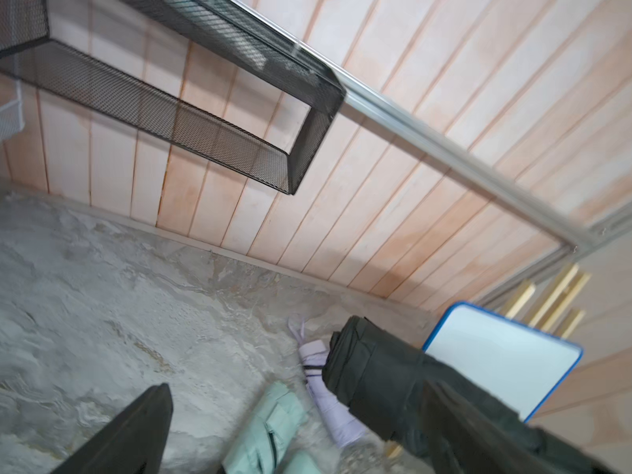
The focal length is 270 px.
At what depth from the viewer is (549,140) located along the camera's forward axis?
51.7cm

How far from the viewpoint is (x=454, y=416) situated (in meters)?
0.076

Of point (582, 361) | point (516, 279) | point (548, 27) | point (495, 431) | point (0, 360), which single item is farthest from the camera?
point (516, 279)

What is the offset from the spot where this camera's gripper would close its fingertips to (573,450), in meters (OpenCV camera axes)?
(0.157, 0.064, 0.070)

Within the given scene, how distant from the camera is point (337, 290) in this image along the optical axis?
26.27 inches

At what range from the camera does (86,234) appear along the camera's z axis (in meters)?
0.433

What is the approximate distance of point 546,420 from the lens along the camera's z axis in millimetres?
659

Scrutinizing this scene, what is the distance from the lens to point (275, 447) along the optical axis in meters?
0.346

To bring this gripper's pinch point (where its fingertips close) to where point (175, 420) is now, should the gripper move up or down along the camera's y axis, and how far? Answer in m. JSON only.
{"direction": "down", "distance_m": 0.179}

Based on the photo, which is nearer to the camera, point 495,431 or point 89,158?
point 495,431

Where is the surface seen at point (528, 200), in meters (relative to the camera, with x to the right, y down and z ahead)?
(0.410, -0.067, 0.552)

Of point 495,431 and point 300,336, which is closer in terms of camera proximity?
point 495,431

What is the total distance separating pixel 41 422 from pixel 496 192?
2.454 feet

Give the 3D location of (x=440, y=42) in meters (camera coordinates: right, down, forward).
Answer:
(0.176, -0.260, 0.402)

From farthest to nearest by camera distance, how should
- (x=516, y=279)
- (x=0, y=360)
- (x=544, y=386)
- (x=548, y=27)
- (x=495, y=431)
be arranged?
1. (x=516, y=279)
2. (x=544, y=386)
3. (x=548, y=27)
4. (x=0, y=360)
5. (x=495, y=431)

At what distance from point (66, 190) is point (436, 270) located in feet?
2.745

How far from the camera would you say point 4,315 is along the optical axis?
311 millimetres

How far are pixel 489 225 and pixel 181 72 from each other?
680mm

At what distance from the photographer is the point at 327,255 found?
0.644 meters

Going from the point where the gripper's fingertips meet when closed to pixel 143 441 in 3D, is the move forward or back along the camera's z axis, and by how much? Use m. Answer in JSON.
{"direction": "back", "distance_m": 0.022}

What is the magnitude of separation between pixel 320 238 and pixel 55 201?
512 mm

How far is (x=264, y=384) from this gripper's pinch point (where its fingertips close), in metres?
0.385

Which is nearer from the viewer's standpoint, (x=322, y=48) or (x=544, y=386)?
(x=322, y=48)

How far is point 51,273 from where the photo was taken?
369 mm

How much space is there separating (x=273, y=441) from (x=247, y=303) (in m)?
0.223

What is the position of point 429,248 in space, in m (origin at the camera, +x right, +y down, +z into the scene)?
(0.271, 0.027, 0.669)

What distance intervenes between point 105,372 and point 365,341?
359mm
